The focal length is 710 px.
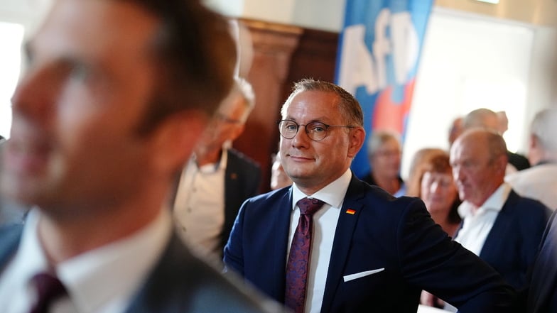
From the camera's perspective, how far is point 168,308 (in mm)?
642

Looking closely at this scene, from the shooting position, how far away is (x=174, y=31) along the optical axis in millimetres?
592

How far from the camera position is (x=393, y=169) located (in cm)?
458

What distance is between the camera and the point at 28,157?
559 millimetres

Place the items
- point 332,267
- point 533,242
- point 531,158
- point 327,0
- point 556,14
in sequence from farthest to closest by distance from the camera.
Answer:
point 327,0, point 531,158, point 533,242, point 332,267, point 556,14

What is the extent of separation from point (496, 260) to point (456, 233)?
44 cm

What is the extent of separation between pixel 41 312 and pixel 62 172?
0.41 ft

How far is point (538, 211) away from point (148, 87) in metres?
2.34

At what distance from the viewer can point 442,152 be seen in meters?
3.71

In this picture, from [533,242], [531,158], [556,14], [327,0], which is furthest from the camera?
[327,0]

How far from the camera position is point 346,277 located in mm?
1742

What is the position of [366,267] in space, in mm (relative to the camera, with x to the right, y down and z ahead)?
(217, 276, 1761)

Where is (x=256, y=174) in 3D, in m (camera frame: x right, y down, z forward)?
(-0.11, 0.09, 3.42)

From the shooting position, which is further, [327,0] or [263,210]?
[327,0]

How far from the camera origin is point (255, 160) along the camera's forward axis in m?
5.65

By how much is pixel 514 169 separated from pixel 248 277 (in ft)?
10.4

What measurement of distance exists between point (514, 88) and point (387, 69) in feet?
9.88

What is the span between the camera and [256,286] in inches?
71.2

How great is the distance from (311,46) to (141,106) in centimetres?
531

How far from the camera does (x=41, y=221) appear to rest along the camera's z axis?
0.63m

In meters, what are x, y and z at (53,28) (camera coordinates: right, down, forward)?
(-0.18, -0.10, 0.57)

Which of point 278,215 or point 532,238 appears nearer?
point 278,215

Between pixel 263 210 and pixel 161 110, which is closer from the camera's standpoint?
pixel 161 110
